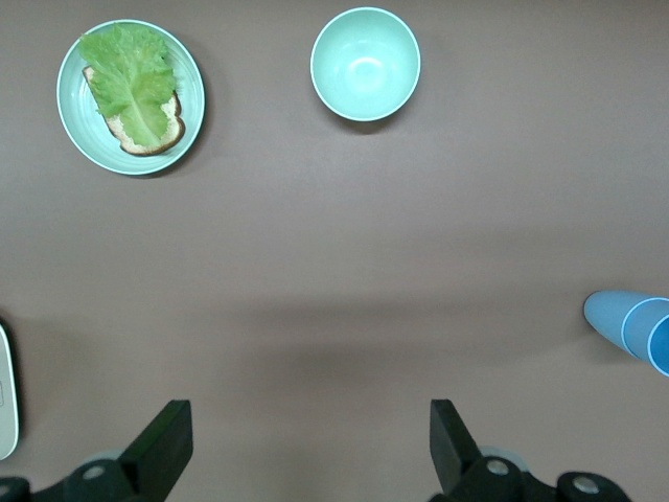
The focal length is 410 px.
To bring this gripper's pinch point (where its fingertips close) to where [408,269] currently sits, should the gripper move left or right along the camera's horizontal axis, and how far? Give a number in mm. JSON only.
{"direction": "right", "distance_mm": 110}

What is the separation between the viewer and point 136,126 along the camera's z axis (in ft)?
1.703

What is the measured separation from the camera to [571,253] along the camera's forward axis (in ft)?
1.847

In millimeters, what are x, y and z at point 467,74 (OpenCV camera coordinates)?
(174, -242, 539)

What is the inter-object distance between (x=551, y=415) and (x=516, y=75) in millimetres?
485

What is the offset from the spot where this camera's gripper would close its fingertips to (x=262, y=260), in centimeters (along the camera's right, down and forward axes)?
(-9.6, -5.5, 41.3)

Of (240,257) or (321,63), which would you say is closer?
(321,63)

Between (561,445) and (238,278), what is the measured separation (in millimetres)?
536

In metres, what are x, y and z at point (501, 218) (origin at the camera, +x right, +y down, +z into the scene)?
(0.227, -0.052, 0.560)

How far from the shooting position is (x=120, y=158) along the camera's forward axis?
557 millimetres

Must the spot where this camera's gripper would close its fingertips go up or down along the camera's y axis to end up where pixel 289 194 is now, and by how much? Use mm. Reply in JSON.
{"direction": "up", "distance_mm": 148}

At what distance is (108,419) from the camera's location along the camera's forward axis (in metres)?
0.615

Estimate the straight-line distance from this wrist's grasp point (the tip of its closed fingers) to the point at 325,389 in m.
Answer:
0.454

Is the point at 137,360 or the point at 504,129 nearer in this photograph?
the point at 504,129

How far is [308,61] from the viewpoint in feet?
1.785

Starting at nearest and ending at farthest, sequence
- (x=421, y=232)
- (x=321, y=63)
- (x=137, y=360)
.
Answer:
1. (x=321, y=63)
2. (x=421, y=232)
3. (x=137, y=360)

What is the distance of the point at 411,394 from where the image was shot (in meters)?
0.594

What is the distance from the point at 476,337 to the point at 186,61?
55.1cm

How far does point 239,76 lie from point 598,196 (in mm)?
517

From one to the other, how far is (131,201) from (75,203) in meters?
0.082

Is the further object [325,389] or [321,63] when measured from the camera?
[325,389]

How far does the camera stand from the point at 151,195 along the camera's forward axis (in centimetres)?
57.2

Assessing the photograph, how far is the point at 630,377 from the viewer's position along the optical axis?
1.908 feet

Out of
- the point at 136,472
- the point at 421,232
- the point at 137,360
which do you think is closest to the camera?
the point at 136,472

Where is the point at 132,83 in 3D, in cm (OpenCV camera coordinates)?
(-26.5, -22.3, 51.9)

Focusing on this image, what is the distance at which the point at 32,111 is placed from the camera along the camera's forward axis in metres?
0.563

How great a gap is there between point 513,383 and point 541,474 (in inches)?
5.97
